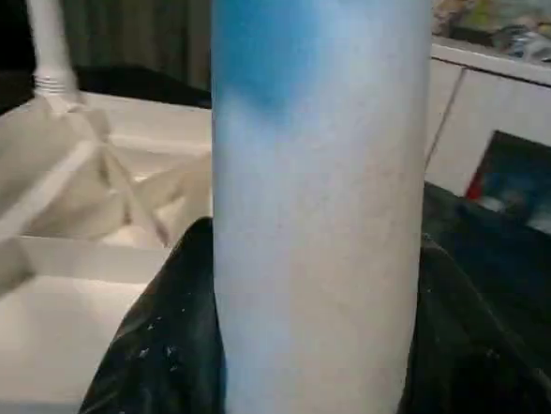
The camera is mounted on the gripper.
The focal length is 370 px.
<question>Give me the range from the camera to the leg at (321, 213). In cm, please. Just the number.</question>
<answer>6.6</answer>
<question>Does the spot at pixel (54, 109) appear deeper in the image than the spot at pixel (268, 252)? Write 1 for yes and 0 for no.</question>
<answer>1</answer>
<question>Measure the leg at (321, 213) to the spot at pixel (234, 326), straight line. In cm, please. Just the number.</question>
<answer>2.9</answer>
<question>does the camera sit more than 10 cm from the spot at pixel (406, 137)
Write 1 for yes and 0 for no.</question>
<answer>0</answer>
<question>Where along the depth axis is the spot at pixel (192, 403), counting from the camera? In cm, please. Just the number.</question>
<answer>6.5</answer>
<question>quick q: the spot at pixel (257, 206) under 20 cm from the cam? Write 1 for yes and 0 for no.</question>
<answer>1</answer>
